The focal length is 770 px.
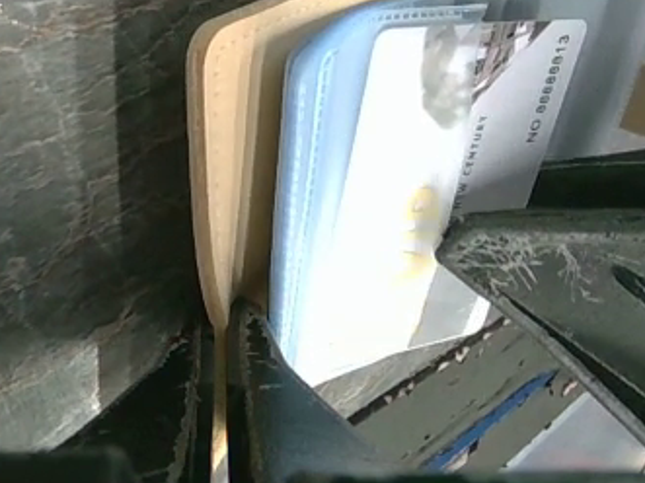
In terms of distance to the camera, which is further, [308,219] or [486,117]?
[486,117]

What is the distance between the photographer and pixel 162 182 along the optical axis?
4.99 inches

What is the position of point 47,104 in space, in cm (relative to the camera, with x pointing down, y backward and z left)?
(-1.9, -10.3, 3.8)

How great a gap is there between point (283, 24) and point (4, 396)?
0.251 ft

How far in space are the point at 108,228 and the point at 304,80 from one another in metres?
0.040

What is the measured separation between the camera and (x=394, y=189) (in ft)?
0.514

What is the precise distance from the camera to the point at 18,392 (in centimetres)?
12.4

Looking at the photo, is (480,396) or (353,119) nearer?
(353,119)

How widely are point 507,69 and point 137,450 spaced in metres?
0.117

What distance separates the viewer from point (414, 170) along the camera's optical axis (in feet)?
0.520

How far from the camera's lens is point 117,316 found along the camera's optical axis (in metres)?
0.134

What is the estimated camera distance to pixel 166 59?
11.5 cm

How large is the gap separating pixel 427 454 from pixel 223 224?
200mm

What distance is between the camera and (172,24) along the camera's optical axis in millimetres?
113

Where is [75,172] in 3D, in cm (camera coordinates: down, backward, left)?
(-1.0, -11.2, 3.7)

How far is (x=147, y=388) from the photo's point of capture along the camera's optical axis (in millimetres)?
98

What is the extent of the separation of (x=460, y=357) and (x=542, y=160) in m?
0.108

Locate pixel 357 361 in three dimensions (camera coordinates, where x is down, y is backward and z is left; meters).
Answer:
(0.028, -0.181, -0.008)

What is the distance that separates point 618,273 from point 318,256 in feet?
0.213

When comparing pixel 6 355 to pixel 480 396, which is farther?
pixel 480 396

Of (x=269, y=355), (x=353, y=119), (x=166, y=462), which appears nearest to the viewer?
(x=166, y=462)

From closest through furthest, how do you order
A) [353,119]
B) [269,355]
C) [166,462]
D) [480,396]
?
[166,462] → [269,355] → [353,119] → [480,396]

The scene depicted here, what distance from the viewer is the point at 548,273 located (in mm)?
170
